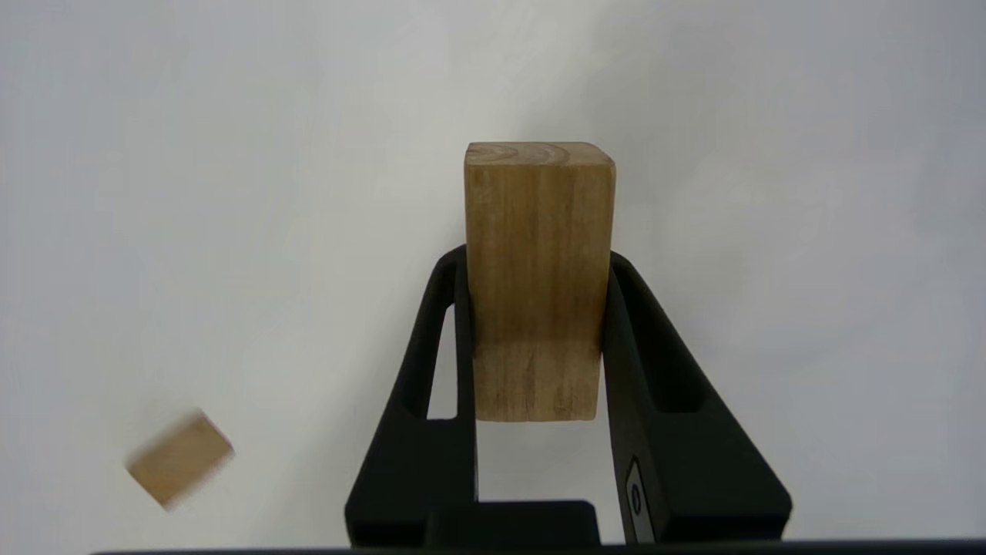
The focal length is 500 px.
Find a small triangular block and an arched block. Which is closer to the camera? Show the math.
Small triangular block: at (179, 459), depth ≈ 22.2 cm
Arched block: at (538, 277), depth ≈ 10.1 cm
Comparison: 10.1 < 22.2
Closer to the camera: arched block
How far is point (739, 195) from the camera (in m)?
0.186
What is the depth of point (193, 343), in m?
0.214
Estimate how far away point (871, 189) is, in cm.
18.3
